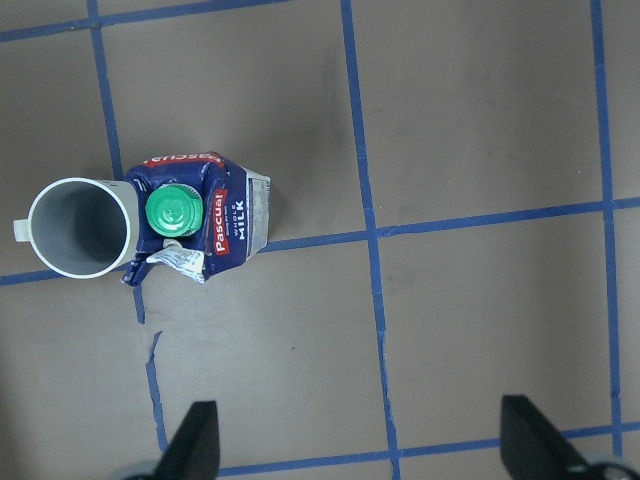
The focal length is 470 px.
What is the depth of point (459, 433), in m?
0.498
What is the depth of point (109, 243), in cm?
47.5
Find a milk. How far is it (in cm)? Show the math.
Pixel: (200, 214)
Edge pixels: (195, 280), (198, 153)
Size in pixels = sqrt((198 - 195)**2 + (280 - 153)**2) = 127 px
Physical size ~ 9.5 cm
Depth = focal length * physical size / size in pixels = 470 * 9.5 / 127 = 35.2 cm
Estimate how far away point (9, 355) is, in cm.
49.2
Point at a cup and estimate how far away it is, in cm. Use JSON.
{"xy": [79, 229], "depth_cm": 44.8}
